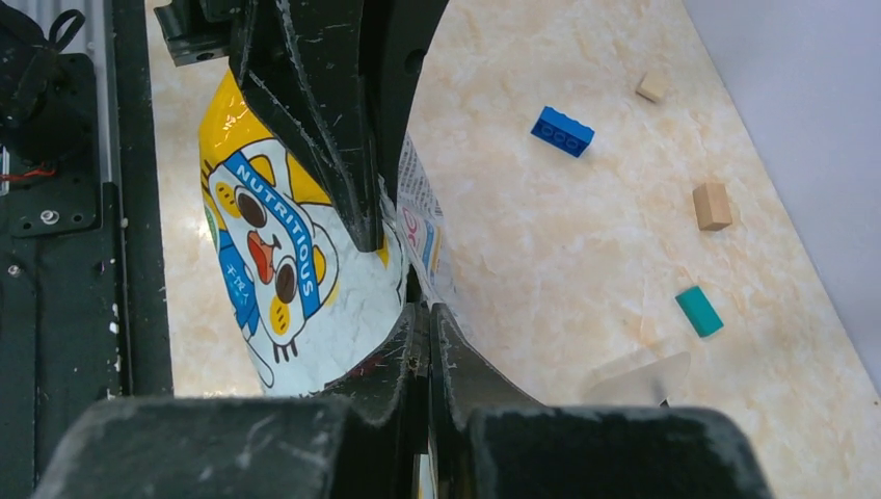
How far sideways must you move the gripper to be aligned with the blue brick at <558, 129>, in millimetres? right by 136 mm
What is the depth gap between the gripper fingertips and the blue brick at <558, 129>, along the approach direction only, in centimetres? 34.8 cm
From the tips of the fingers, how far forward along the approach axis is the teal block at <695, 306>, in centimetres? 18.4 cm
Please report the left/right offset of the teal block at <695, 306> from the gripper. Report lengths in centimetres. right by 27.7 cm
